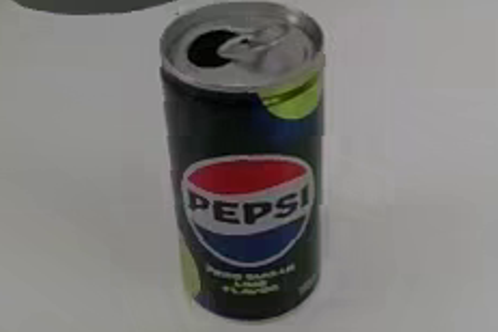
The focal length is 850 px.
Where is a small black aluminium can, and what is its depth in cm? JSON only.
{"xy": [244, 106], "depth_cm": 24.7}
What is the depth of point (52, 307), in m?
0.31
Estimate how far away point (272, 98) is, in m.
0.25
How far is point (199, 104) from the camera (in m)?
0.25
